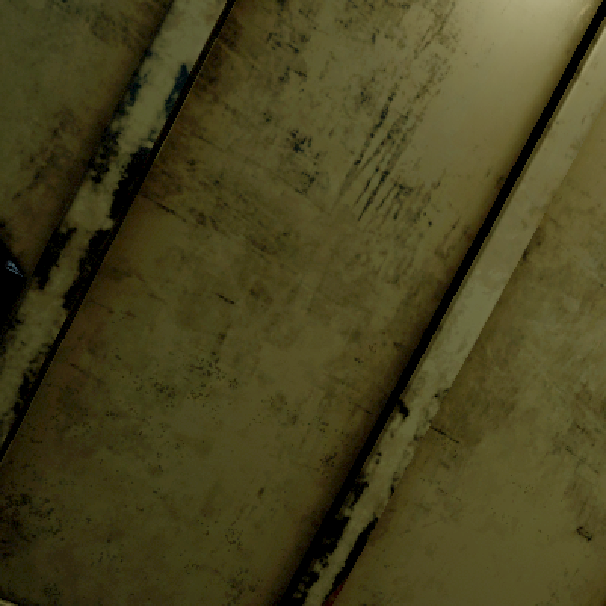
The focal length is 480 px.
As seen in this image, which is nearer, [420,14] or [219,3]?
[219,3]

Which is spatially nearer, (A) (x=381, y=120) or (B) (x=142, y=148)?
(B) (x=142, y=148)

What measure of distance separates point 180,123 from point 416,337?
3.32 ft

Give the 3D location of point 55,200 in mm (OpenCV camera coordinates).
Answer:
(-741, -308, 1461)

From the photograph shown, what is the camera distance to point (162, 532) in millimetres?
1603

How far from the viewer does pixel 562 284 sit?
1.65 m

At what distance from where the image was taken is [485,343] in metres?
1.64

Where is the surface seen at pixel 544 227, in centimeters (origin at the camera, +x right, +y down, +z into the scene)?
(82, -26, 162)

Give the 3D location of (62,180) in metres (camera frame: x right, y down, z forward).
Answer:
(-0.72, -0.37, 1.46)

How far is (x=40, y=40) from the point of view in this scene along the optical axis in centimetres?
141

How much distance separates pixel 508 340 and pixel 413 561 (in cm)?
84

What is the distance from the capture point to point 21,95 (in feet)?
4.67

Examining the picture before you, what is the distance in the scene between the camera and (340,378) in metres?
1.61

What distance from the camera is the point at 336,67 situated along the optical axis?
1.50 meters

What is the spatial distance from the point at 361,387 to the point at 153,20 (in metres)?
1.30

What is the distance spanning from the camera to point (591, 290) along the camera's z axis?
1.66 metres

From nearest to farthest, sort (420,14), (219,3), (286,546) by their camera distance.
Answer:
(219,3) < (420,14) < (286,546)

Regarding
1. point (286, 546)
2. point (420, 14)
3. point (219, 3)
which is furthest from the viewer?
point (286, 546)

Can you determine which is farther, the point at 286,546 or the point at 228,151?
the point at 286,546

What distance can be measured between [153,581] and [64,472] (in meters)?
0.47

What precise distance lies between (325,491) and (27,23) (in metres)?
1.70

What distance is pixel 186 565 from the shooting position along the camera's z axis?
1.62 metres

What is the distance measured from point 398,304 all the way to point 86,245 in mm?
973
